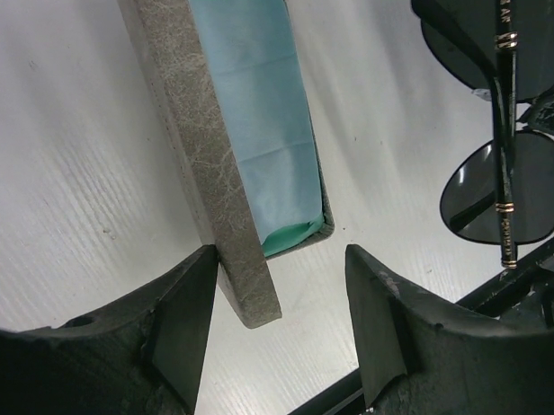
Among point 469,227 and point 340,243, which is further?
point 340,243

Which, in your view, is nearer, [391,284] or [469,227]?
[391,284]

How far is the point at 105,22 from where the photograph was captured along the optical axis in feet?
0.578

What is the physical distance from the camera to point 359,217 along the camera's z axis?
0.248m

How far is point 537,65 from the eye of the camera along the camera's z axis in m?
0.132

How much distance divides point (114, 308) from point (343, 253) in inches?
7.43

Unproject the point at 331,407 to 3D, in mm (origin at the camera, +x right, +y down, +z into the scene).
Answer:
(44, 163, 283)

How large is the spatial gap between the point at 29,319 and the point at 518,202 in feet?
0.851

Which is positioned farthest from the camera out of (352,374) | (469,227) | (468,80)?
(352,374)

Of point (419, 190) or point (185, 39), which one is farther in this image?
point (419, 190)

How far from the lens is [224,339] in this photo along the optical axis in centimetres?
23.7

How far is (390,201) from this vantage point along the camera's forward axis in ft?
0.832

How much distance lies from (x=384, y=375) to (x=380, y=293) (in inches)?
0.83

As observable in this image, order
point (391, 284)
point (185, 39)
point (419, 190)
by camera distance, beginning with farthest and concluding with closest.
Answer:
point (419, 190) → point (185, 39) → point (391, 284)

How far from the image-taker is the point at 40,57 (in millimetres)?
171

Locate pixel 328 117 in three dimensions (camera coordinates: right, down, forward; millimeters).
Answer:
(33, -58, 224)

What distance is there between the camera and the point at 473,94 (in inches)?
10.05

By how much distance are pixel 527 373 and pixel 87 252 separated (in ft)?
0.680

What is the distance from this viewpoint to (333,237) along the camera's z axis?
0.245 metres

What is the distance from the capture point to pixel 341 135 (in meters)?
0.230

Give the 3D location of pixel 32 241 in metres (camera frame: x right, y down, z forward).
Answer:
(-0.130, 0.018, 0.188)

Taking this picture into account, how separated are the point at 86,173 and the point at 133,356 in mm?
151

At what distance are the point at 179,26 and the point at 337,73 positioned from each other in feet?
0.416
